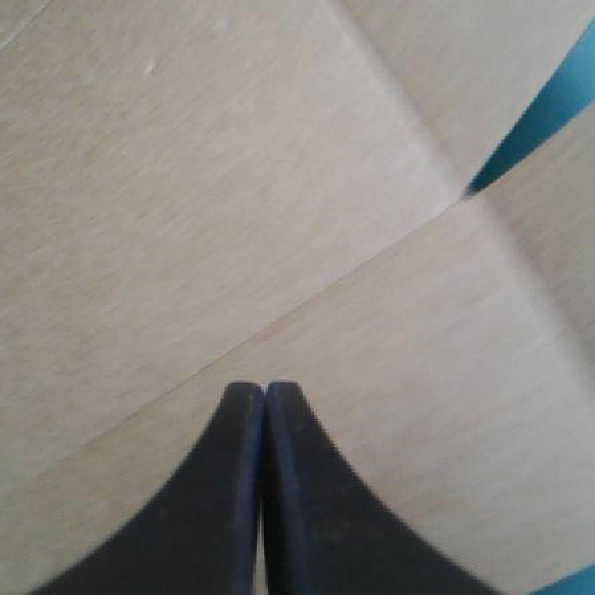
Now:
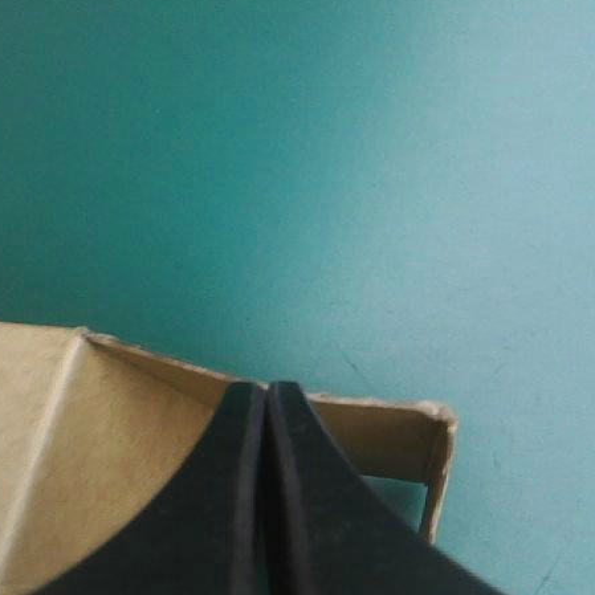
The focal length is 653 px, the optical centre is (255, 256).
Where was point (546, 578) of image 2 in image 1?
out of view
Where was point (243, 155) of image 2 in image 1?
out of view
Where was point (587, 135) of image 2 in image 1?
out of view
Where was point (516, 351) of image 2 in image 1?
out of view
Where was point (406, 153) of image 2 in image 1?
out of view
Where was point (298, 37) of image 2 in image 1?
out of view
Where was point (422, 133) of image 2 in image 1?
out of view
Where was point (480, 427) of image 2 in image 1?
out of view
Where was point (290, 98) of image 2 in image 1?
out of view
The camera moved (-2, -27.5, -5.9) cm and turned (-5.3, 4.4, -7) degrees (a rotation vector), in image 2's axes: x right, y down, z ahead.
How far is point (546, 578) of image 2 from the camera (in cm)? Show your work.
Same point in image 1: out of view, so can't triangulate
Depth by eye ≈ 30.9 cm
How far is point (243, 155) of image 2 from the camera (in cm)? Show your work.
Same point in image 1: out of view, so can't triangulate
Depth by eye ≈ 38.9 cm
